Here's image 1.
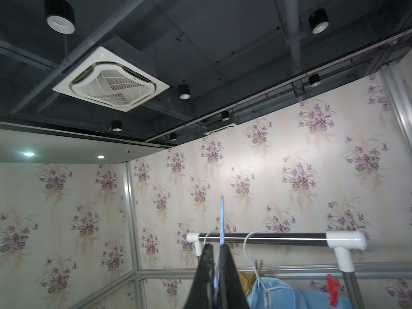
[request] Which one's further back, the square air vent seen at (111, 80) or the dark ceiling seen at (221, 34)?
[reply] The dark ceiling
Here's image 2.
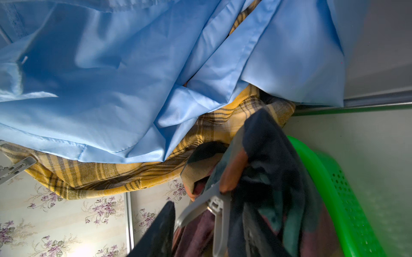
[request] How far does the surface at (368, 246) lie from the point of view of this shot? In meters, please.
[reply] About 0.15 m
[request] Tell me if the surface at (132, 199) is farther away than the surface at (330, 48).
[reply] Yes
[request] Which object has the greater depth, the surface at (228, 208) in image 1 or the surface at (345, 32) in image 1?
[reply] The surface at (345, 32) in image 1
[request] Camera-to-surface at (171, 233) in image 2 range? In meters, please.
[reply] About 0.09 m
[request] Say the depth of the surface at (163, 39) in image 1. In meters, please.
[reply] About 2.44 m
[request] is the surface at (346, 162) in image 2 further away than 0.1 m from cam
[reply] Yes
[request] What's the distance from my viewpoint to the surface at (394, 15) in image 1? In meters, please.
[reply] About 2.31 m
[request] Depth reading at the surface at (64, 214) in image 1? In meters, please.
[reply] About 0.79 m
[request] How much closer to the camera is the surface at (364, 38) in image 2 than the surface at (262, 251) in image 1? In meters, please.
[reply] 0.56 m
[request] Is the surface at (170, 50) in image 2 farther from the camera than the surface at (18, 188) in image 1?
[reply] No
